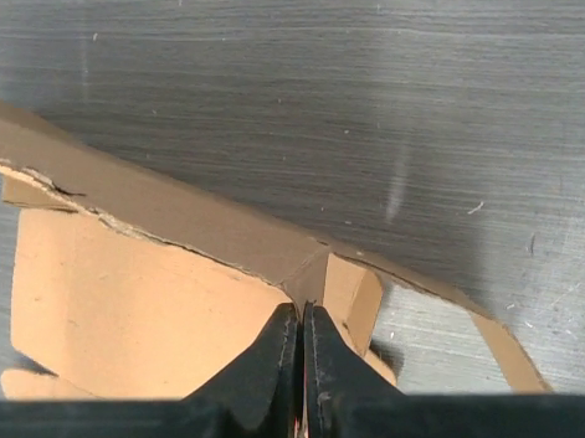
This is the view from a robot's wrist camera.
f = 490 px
From where the camera sits, does the spot at x=226, y=102 lie nearer than the spot at x=93, y=418? Return a boolean.
=> false
Report the depth value at the spot at x=56, y=426. Give it in meters.
=> 0.033 metres
between the spot at x=524, y=104 and the spot at x=263, y=154 which is further from camera
=> the spot at x=263, y=154
The spot at x=395, y=196 is less than 0.75 metres from camera, true? Return a boolean.
=> true
Kindly provide the distance between the spot at x=386, y=326 and the spot at x=395, y=196. Give it in meters.
=> 0.099 metres
Estimate the distance from the camera to the spot at x=386, y=326. Give it in meters.
=> 0.360 metres
Can you measure the spot at x=226, y=102 to the spot at x=93, y=418 in meters?
=> 0.352 metres
Estimate the true distance between the spot at x=263, y=154 and the spot at x=524, y=104. Give it in meters.
=> 0.179 metres
